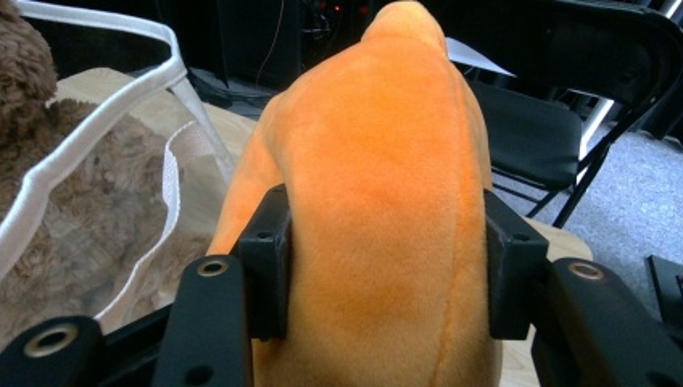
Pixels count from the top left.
The surface at [149, 57] has a depth from the camera of 152 cm.
From the surface at [485, 112] to the orange plush toy at [379, 202] it is 96 cm.
The distance of the surface at [334, 221] from the surface at [372, 210] is about 1 cm.
From the viewpoint of this photo, the orange plush toy at [379, 202] is 8 cm away.
